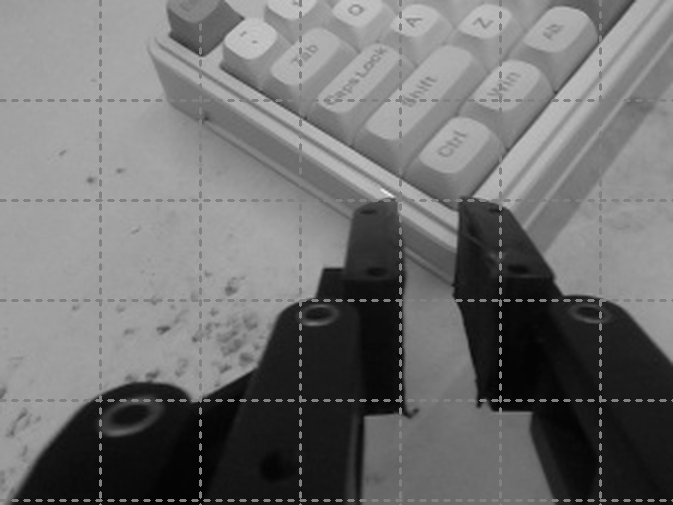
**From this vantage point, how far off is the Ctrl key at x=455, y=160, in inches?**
4.9 in, roughly.

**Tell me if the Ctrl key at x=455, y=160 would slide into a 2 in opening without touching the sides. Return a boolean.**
True

